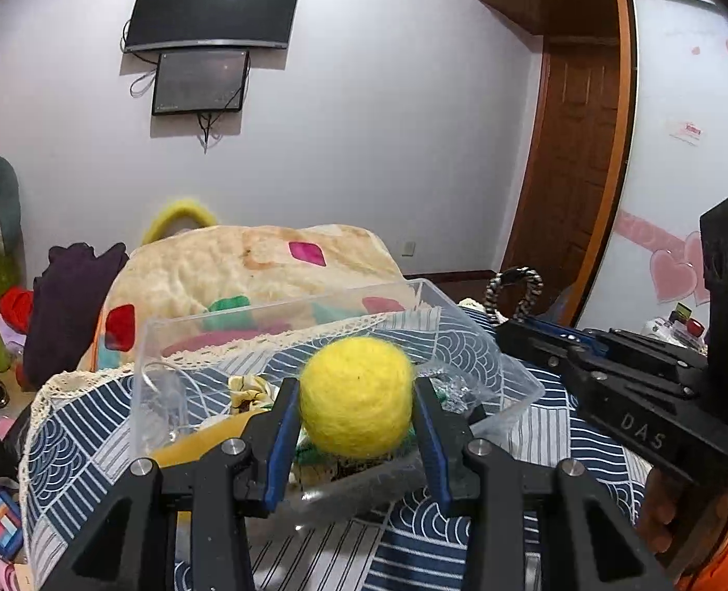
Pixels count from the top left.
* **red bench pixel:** red bench not found
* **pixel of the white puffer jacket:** no white puffer jacket visible
